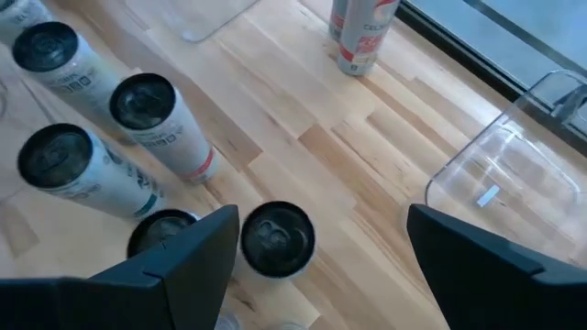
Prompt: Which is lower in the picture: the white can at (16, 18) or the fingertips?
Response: In the picture, the fingertips appear lower than the white can at (16, 18).

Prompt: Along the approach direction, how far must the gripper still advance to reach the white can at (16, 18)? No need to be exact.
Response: About 9 inches, forward only.

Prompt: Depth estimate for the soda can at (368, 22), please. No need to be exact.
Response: 14 inches, roughly.

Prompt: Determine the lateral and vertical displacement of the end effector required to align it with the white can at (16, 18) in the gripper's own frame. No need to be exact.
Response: It needs 11 inches to the left and 3 inches up.

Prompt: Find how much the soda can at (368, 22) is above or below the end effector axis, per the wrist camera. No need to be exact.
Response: 4 inches up in the tool frame.

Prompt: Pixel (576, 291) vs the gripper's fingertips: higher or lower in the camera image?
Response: In the camera image, pixel (576, 291) appears lower than the gripper's fingertips.

